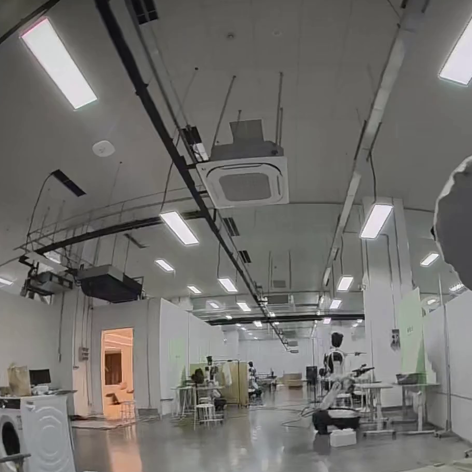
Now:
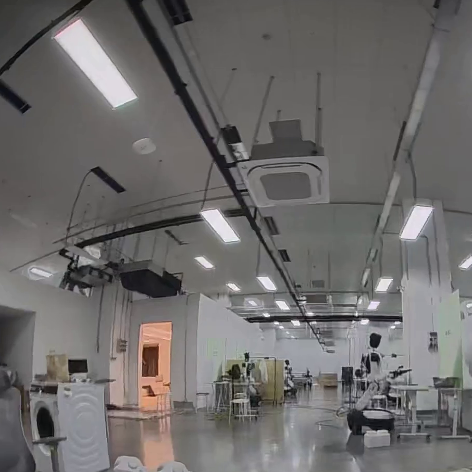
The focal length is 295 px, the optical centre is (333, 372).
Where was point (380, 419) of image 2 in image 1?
[345, 417]
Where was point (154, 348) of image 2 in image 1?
[117, 355]
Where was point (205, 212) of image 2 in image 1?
[164, 215]
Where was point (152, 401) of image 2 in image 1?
[117, 410]
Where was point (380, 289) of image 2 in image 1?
[341, 288]
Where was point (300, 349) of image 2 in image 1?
[263, 350]
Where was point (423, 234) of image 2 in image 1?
[383, 232]
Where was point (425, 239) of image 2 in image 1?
[385, 238]
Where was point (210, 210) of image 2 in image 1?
[169, 212]
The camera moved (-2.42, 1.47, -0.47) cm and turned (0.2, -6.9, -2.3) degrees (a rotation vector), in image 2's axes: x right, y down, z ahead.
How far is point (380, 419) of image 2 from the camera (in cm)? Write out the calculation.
In image 1: (345, 417)
Lens distortion: small
Corrected for the turn = (345, 417) rotated by (-0.2, 6.9, 2.3) degrees = (379, 420)
Shift in x = 379 − 380 = -1 px, too small to triangulate
Depth ≈ 419.1 cm
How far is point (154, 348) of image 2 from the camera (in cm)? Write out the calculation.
In image 1: (117, 355)
Lens distortion: too large to triangulate
Depth ≈ 690.2 cm
